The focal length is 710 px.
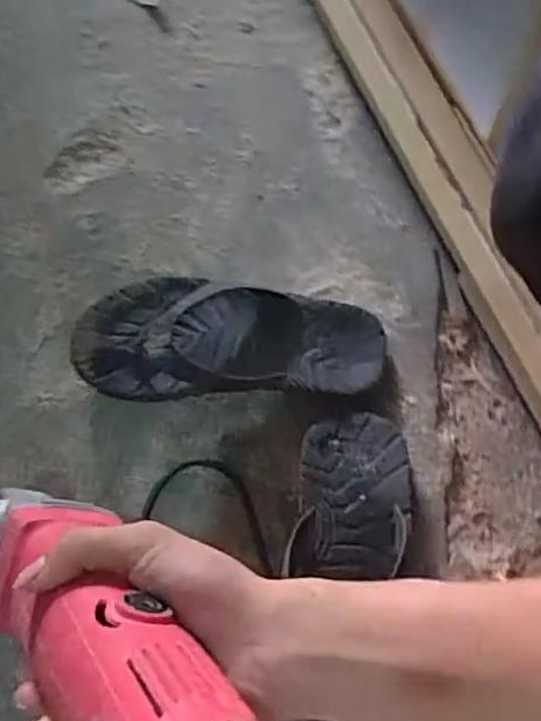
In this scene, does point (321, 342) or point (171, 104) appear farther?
point (171, 104)

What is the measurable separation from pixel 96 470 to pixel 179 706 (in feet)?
1.31

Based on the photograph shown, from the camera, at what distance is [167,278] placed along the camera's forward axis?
649 millimetres

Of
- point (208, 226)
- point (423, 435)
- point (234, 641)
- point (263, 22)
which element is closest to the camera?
point (234, 641)

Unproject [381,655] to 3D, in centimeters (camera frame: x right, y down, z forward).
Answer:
(4.4, 11.6, 27.5)

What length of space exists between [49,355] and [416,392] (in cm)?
33.0

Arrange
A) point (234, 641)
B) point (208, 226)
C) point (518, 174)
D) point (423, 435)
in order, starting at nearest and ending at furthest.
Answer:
point (518, 174), point (234, 641), point (423, 435), point (208, 226)

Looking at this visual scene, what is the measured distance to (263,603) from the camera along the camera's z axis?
0.939 ft

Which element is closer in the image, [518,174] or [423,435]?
[518,174]

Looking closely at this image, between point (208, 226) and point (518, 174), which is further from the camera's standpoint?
point (208, 226)

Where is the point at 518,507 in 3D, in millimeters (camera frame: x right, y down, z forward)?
(206, 122, 583)

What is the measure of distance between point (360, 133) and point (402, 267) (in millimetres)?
149

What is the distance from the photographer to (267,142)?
2.321 feet

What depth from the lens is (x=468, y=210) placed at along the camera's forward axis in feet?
2.08

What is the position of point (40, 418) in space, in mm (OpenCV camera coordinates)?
(-201, 51, 625)

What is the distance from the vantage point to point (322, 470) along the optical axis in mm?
573

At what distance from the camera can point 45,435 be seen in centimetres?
61.9

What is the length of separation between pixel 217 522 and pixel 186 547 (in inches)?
10.79

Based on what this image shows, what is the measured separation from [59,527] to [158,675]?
14.1cm

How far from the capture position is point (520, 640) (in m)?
0.28

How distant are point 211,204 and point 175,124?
0.10m

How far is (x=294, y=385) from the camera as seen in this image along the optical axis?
0.60 meters

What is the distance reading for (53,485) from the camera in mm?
605
